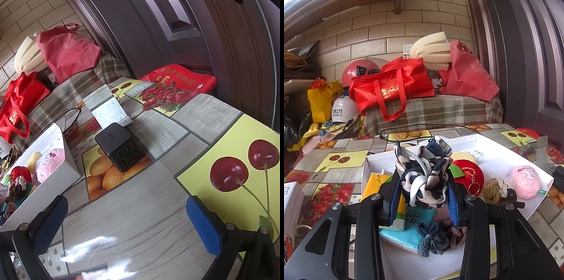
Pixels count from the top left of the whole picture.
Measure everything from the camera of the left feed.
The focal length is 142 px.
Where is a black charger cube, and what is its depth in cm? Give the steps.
Location: (120, 147)
Edge pixels: (107, 156), (133, 136)
Apparent size = √((133 − 107)² + (156 − 136)²) = 33 px
Real size ≈ 3.8 cm
Depth = focal length × real size ÷ apparent size = 142 × 3.8 ÷ 33 = 16.4 cm
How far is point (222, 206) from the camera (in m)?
0.092
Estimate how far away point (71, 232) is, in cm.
15.0
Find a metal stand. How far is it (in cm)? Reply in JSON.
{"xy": [108, 108], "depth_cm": 26.4}
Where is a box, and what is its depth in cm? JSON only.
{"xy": [55, 174], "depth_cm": 18.8}
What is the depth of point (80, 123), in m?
0.379
